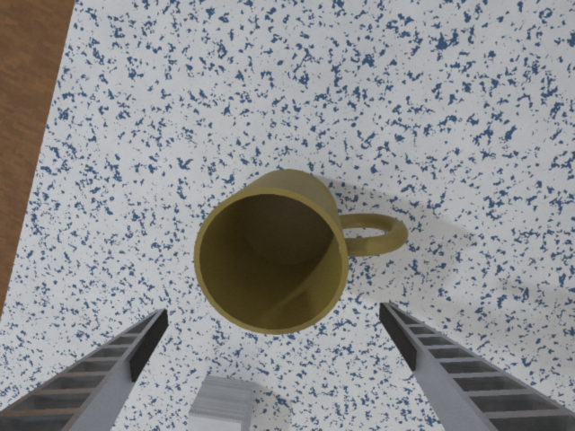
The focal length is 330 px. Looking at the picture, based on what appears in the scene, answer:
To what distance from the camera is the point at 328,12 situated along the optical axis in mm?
215

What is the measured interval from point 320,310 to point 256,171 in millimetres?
119

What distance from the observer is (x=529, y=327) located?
251 mm

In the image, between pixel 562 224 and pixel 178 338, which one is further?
pixel 178 338

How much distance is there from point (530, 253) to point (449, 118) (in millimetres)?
115

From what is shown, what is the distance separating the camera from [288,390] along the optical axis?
285 mm

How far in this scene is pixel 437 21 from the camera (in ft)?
0.690

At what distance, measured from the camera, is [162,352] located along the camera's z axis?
0.948ft

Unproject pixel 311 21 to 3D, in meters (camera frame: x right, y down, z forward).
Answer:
(0.016, -0.129, 0.217)

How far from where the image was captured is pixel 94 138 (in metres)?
0.250

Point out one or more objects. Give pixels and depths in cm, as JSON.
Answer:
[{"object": "mug", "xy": [283, 252], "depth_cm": 25.2}, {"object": "cube", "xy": [222, 406], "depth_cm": 25.8}]

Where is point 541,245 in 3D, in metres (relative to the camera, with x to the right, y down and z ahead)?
(0.182, 0.022, 0.236)

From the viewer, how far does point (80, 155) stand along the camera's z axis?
0.254 meters

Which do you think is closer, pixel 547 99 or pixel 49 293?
pixel 547 99

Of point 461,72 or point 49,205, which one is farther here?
point 49,205

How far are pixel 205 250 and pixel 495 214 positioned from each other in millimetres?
202

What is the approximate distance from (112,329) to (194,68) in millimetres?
229

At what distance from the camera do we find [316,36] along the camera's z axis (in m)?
0.219
